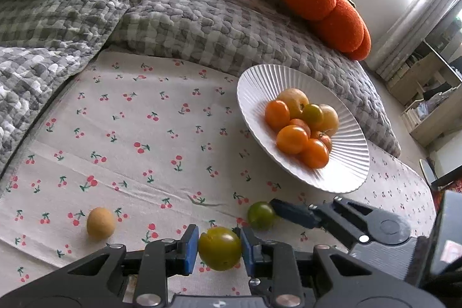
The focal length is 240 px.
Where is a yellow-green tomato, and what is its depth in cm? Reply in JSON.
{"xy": [219, 248], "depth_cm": 13.3}
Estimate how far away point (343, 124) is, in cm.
32.7
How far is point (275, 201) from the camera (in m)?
0.23
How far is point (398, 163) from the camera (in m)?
0.41
